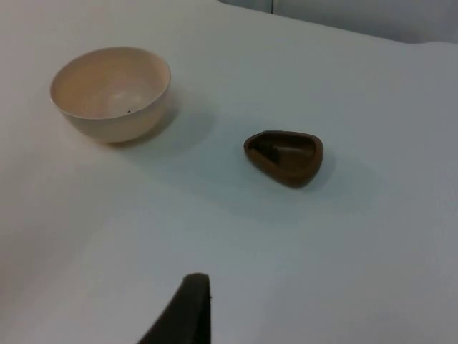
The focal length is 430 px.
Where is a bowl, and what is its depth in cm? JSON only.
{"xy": [110, 91], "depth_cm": 61.0}
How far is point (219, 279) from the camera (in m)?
0.428
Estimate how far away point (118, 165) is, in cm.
53.5
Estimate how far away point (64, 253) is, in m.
0.457
